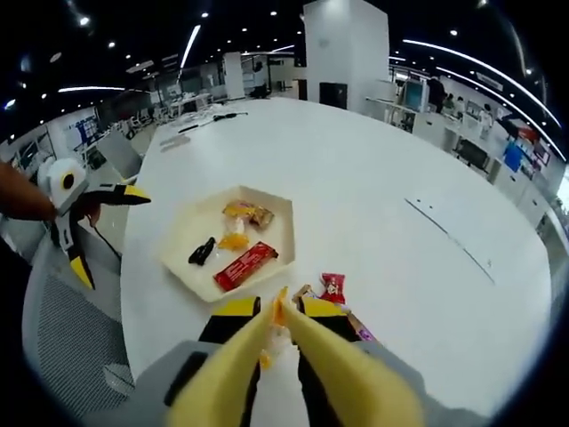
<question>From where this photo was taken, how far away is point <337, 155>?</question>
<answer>50.3 cm.</answer>
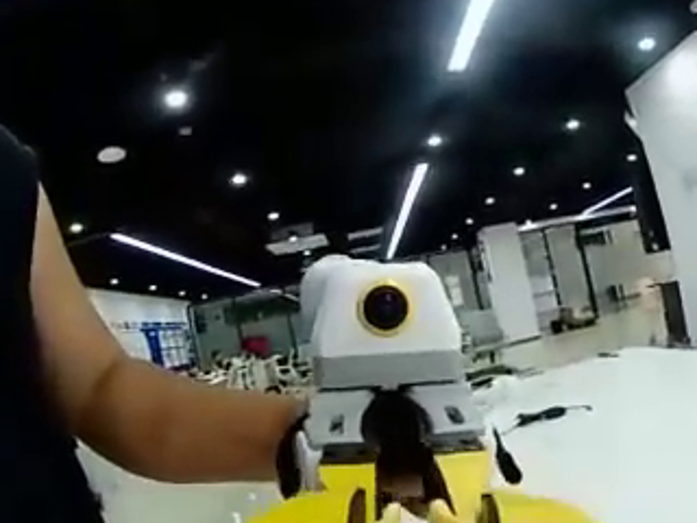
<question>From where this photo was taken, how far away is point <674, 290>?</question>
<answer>302.4 cm.</answer>
